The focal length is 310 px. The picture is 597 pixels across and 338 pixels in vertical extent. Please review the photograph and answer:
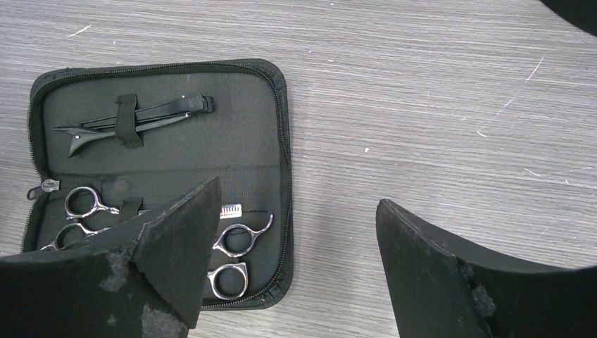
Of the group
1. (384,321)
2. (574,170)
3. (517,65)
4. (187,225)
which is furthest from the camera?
(517,65)

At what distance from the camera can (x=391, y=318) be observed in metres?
0.218

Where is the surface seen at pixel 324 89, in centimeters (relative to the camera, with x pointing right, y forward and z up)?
(2.2, 27.2, 7.2)

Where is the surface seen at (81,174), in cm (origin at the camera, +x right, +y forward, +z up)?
(-18.5, 25.4, -0.4)

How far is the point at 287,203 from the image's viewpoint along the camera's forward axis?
0.238 meters

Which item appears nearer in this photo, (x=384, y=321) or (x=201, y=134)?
(x=384, y=321)

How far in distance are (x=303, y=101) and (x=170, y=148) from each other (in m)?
0.120

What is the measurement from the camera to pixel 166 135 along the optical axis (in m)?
0.252

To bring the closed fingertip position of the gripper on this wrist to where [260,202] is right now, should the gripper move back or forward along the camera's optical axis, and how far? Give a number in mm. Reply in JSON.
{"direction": "forward", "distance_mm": 93}

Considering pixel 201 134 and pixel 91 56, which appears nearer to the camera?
pixel 201 134

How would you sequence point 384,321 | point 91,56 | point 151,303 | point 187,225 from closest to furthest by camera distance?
1. point 151,303
2. point 187,225
3. point 384,321
4. point 91,56

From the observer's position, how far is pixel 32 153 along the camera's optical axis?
0.247 meters

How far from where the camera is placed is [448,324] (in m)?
0.076

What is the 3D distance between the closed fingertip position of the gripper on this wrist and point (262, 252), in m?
0.096

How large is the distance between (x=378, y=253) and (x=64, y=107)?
0.918ft

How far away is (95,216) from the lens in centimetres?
24.4

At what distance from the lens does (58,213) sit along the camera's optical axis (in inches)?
9.78

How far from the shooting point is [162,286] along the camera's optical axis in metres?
0.091

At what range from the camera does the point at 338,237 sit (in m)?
0.236

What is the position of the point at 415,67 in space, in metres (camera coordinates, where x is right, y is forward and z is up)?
(0.103, 0.272, 0.091)

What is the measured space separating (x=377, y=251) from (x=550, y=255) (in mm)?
127

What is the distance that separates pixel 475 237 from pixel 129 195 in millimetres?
277

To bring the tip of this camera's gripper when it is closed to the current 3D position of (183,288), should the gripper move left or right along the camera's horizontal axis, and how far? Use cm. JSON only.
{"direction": "left", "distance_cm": 3.8}

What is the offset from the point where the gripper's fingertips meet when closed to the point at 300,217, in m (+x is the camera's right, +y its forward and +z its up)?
(0.003, 0.092, -0.021)

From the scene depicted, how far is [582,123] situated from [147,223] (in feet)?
1.063

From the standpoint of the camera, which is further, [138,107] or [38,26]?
[38,26]

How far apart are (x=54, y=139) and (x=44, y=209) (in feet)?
0.194
